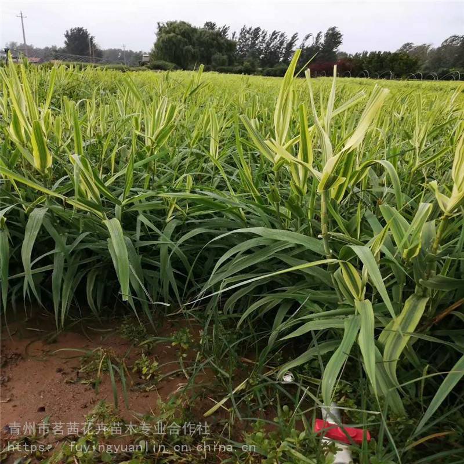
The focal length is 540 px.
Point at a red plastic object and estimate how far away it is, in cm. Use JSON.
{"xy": [340, 432], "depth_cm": 114.6}
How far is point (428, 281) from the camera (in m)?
1.097
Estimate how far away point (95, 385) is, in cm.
131.3
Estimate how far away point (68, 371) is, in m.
1.367
